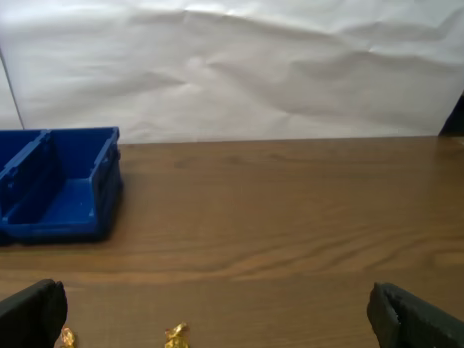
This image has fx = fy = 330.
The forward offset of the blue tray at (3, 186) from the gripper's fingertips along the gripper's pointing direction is 21.5 centimetres.
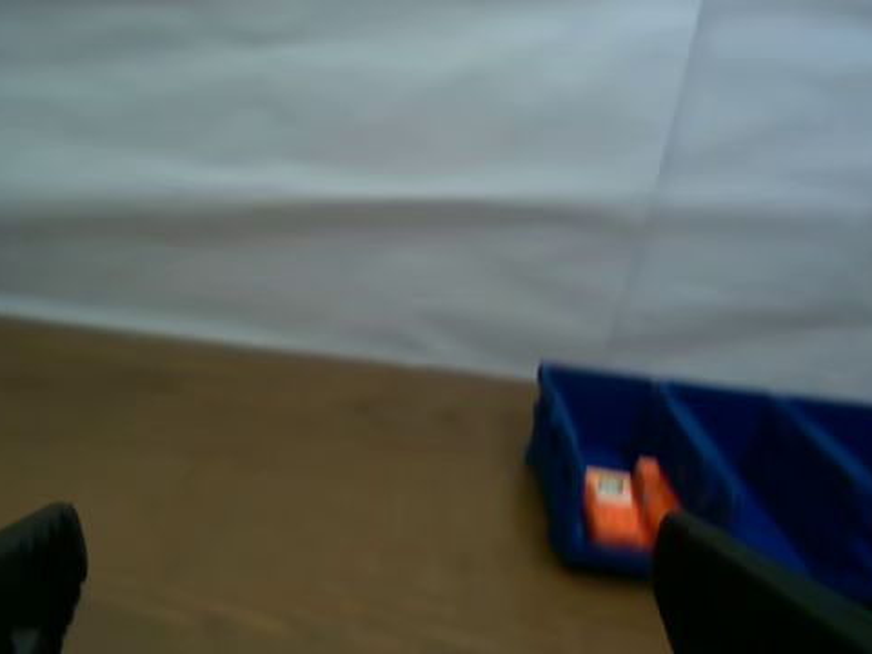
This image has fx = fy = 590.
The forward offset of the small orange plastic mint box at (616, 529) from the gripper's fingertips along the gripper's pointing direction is 23.6 centimetres.
